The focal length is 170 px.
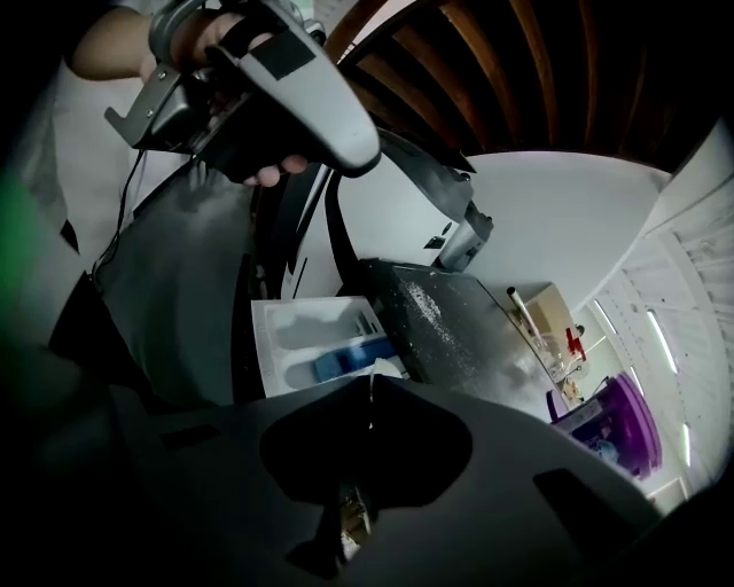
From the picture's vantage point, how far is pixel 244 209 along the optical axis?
150.5cm

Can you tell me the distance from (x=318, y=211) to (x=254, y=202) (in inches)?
59.89

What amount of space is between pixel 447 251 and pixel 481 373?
0.955m

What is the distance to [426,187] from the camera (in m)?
0.385

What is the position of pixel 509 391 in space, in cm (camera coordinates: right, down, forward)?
(21.9, 15.9, 21.0)

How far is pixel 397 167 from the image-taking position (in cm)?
37.0

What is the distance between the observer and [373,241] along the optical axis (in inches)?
18.95

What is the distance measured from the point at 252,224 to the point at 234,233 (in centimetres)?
23.0

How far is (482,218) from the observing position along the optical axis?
92.0 cm

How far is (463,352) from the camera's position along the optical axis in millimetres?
216

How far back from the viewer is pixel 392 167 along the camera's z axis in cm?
37.3

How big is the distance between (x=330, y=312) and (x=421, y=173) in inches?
15.44

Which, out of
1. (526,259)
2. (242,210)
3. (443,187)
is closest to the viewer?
(443,187)

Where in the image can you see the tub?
(616, 430)

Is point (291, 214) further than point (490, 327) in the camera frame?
Yes

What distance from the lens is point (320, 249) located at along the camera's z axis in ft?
1.809

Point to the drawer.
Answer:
(311, 339)

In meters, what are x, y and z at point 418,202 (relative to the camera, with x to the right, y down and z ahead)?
(0.118, -0.227, 0.406)

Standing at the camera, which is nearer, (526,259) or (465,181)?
(465,181)
